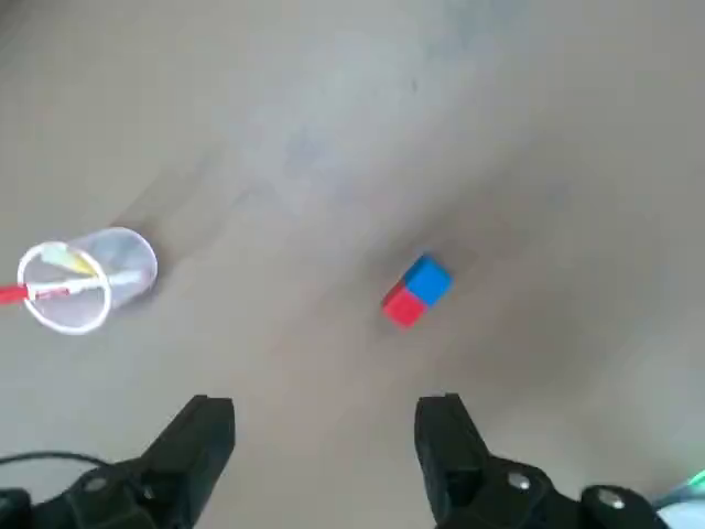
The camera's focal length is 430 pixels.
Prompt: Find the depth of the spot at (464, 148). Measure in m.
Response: 0.434 m

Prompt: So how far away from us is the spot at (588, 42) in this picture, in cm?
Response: 40.2 cm

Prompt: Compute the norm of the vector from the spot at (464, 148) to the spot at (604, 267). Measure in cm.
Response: 20.3 cm

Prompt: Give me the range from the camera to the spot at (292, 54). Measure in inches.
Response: 16.5 in

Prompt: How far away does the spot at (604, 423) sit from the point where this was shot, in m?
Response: 0.517 m

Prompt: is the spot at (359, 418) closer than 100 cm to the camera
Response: Yes

